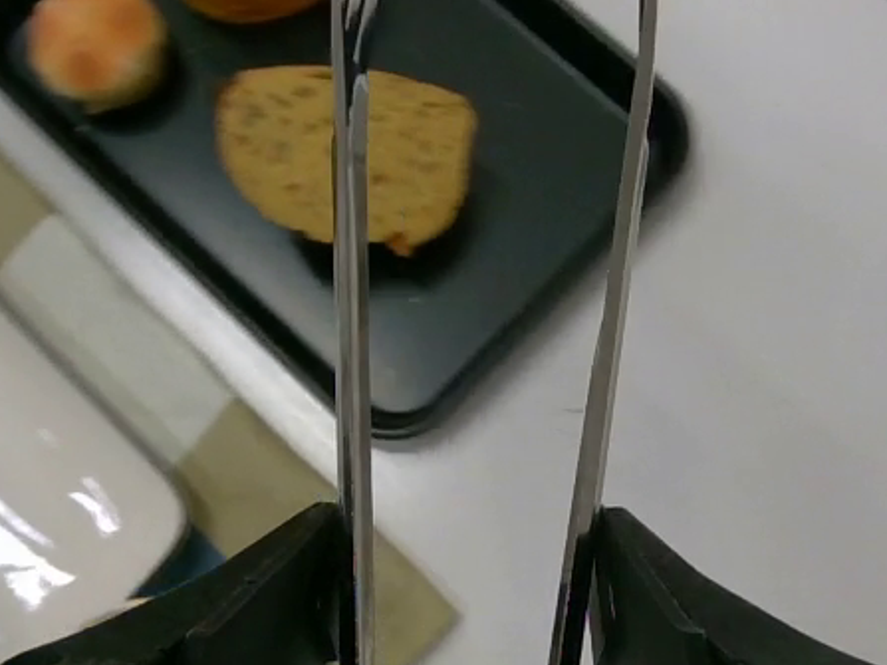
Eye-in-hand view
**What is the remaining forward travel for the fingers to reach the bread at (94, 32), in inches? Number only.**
12.3

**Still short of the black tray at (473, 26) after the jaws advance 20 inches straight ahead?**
No

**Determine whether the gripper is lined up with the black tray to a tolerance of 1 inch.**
No

